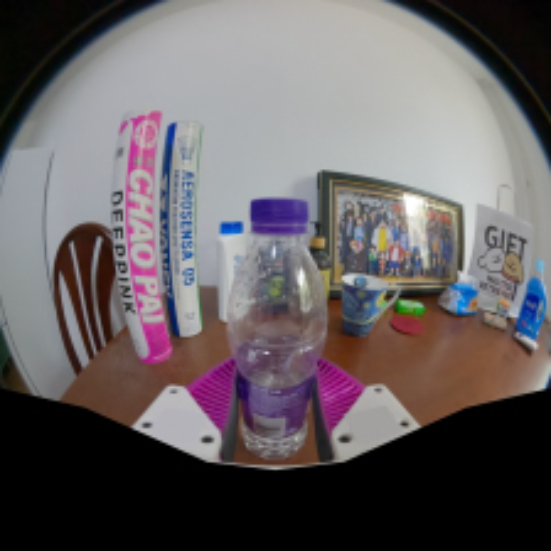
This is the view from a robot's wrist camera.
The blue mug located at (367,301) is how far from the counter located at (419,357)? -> 15.1 cm
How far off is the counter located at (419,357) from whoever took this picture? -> 30.2 cm
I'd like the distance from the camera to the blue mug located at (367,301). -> 35.1 cm
